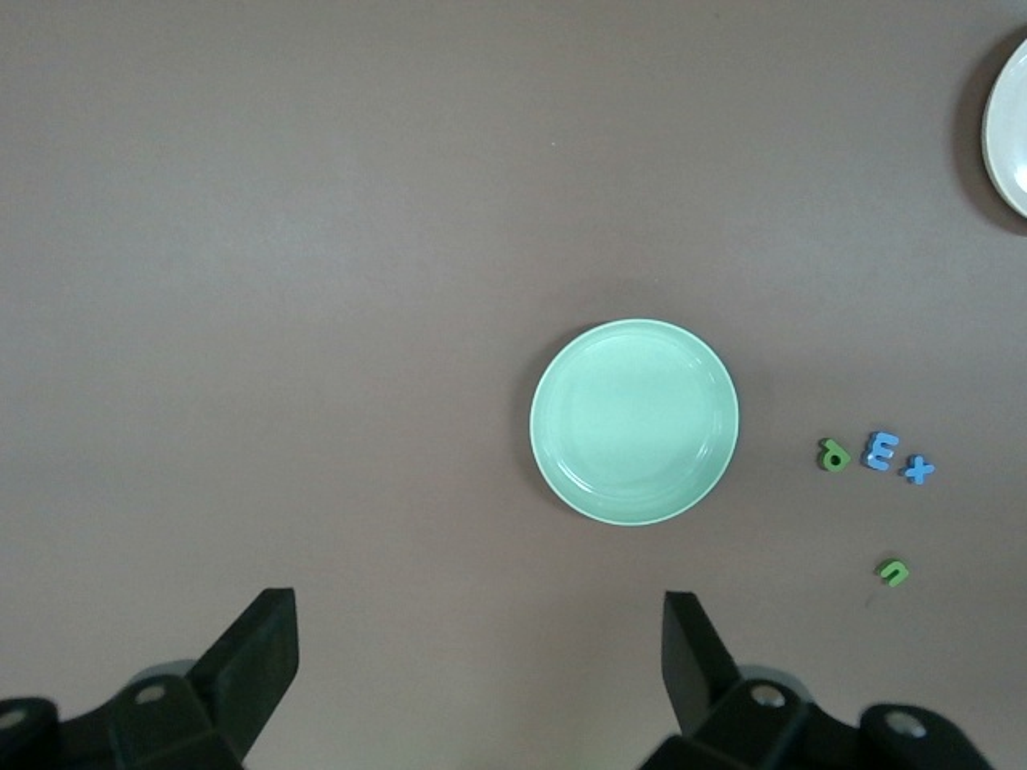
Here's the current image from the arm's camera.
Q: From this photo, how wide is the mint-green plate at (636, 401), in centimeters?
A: I'd put it at 19.8 cm.
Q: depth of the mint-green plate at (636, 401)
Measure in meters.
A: I'd estimate 0.607 m.
